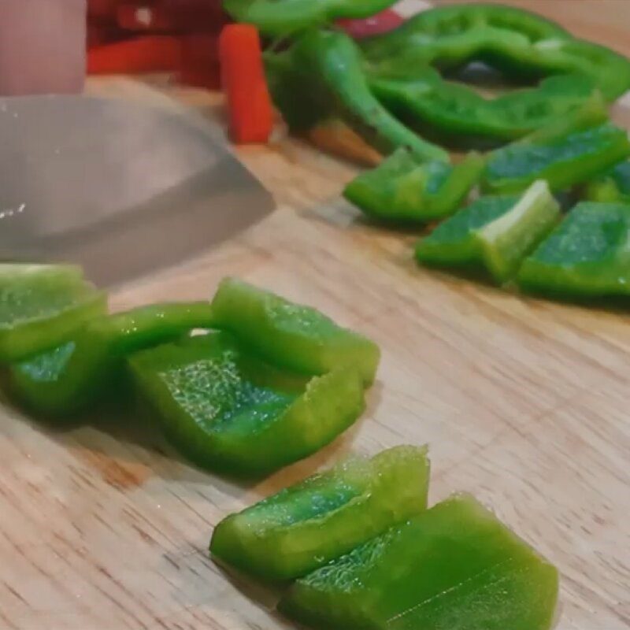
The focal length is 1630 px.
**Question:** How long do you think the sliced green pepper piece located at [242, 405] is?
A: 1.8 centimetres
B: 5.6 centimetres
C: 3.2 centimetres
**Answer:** C

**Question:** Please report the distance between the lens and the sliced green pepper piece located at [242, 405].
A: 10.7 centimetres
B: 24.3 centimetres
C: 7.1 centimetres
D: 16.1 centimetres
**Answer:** B

